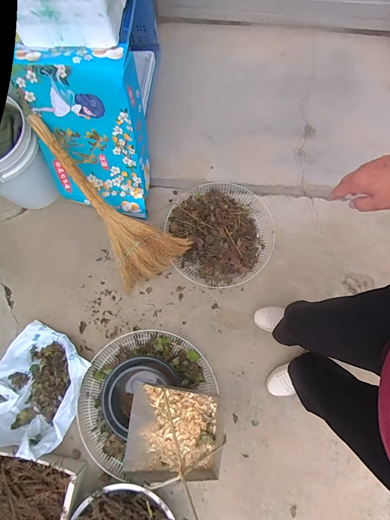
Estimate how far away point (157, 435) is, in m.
0.838
